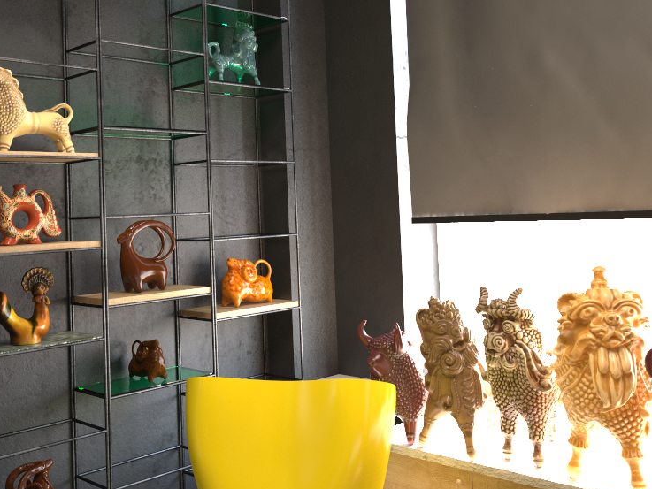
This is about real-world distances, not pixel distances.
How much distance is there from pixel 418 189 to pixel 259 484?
1.65m

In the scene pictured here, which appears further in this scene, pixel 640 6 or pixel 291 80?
pixel 291 80

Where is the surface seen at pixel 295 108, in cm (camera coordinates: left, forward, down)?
(15, 375, -66)

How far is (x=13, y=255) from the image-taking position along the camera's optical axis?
270 centimetres

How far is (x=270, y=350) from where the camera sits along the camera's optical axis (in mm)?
3873

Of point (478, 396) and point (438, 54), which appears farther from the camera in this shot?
point (438, 54)

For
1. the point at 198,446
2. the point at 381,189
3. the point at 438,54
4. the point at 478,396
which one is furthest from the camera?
the point at 381,189

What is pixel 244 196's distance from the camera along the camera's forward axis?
3.77 meters

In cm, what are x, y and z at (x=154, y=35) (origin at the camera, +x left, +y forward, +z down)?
(76, 340, -92)

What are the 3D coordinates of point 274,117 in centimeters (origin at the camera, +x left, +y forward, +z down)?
(25, 376, -62)

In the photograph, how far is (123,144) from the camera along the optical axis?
10.8 feet

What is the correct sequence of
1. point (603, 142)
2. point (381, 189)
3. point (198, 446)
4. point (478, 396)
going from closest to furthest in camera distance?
point (198, 446), point (478, 396), point (603, 142), point (381, 189)

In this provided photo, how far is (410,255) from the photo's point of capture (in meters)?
3.68

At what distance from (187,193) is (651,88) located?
198 centimetres

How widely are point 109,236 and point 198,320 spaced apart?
593 millimetres

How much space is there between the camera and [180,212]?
3.50 m

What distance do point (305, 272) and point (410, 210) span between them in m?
0.59

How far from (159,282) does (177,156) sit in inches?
24.3

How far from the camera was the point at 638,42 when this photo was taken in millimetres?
2793

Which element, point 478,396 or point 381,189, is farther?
point 381,189

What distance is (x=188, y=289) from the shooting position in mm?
3228

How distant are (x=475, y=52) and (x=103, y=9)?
5.18 ft

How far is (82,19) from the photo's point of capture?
124 inches
